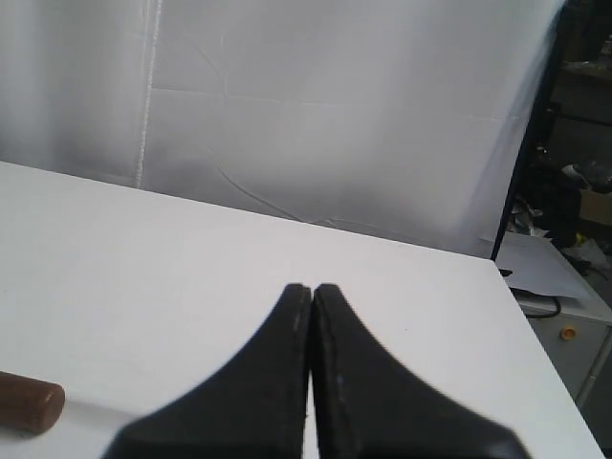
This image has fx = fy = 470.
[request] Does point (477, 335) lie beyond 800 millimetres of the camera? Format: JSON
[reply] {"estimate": false}
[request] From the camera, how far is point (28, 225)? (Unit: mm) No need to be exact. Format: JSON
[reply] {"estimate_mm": 570}
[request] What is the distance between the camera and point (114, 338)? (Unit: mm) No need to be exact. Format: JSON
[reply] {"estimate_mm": 422}
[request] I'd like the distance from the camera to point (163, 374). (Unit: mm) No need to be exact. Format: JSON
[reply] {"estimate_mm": 394}
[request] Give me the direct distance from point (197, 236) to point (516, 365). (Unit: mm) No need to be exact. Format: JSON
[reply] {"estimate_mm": 406}
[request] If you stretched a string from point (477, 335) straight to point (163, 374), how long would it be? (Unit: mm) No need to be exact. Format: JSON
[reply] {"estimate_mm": 342}
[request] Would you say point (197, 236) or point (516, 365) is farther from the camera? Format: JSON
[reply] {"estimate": "point (197, 236)"}
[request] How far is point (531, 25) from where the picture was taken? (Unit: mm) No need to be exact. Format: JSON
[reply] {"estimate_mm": 683}
